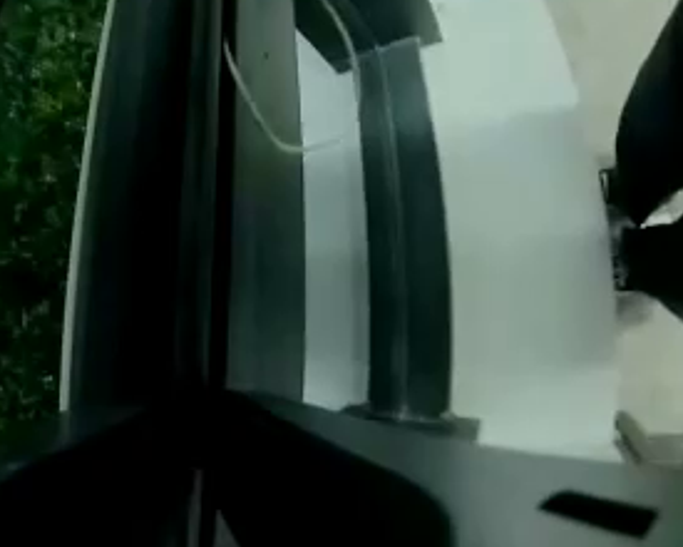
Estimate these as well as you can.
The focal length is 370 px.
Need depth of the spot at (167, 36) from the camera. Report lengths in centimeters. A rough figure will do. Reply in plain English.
From the look of it, the spot at (167, 36) is 10 cm from the camera.
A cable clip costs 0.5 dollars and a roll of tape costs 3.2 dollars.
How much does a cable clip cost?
A cable clip costs 0.5 dollars.
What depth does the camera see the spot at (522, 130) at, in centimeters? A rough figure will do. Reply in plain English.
From the look of it, the spot at (522, 130) is 78 cm from the camera.
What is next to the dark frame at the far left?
Green foliage
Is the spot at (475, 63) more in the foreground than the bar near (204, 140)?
No.
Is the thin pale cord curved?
Yes, the thin pale cord is curved.
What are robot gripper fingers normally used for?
Grasping and holding objects
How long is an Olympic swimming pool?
50 metres
